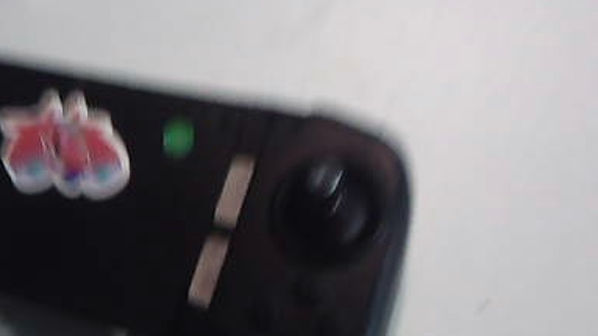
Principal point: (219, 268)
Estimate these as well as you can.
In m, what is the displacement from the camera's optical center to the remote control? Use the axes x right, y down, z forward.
0.004, -0.011, 0.206
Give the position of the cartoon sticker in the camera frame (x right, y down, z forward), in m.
-0.050, -0.038, 0.229
